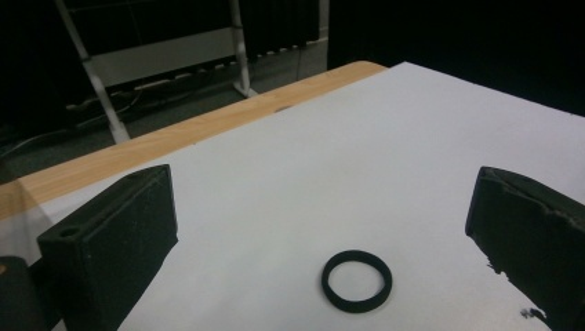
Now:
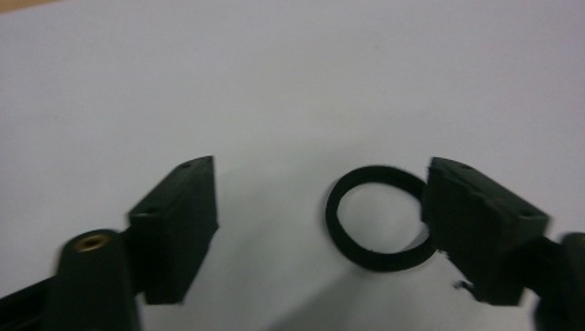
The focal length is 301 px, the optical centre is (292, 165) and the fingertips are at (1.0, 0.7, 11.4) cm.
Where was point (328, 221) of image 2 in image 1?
[324, 286]
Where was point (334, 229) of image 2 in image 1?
[327, 291]
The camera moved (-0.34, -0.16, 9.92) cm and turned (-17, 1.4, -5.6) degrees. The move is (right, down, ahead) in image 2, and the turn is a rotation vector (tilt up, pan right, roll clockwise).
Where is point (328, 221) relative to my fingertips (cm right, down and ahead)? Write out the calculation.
Same point in image 1: (324, 286)
Lens distortion: small
With the camera's turn undone = (324, 286) rotated by (17, -1.4, 5.6) degrees = (308, 193)
Parallax in y = 193 - 221 = -28 px
Pixels from centre = 193 - 165 = 28 px
Depth = (focal length * move down - pixels from centre * move ahead) / parallax = (301 * (-0.16) - 28 * 9.92) / (-28) = (-48.16 - 277.76) / (-28) = -325.92 / (-28) = 11.6 cm
Right of the camera = (x - centre x) * depth / focal length = (328 - 292) * 11.6 / 301 = 1.4 cm
Down from the camera = (y - centre y) * depth / focal length = (221 - 165) * 11.6 / 301 = 2.2 cm
From the fingertips = (right, down, depth) - fingertips = (1.4, 2.2, 11.6) - (1.0, 0.7, 11.4) = (0.4, 1.5, 0.2) cm
Between the fingers? maybe
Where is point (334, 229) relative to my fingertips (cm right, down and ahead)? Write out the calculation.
Same point in image 1: (327, 291)
Lens distortion: small
With the camera's turn undone = (327, 291) rotated by (17, -1.4, 5.6) degrees = (310, 197)
Parallax in y = 197 - 229 = -32 px
Pixels from centre = 197 - 165 = 32 px
Depth = (focal length * move down - pixels from centre * move ahead) / parallax = (301 * (-0.16) - 32 * 9.92) / (-32) = (-48.16 - 317.44) / (-32) = -365.6 / (-32) = 11.4 cm
Right of the camera = (x - centre x) * depth / focal length = (334 - 292) * 11.4 / 301 = 1.6 cm
Down from the camera = (y - centre y) * depth / focal length = (229 - 165) * 11.4 / 301 = 2.4 cm
From the fingertips = (right, down, depth) - fingertips = (1.6, 2.4, 11.4) - (1.0, 0.7, 11.4) = (0.6, 1.7, 0.0) cm
Between the fingers? maybe
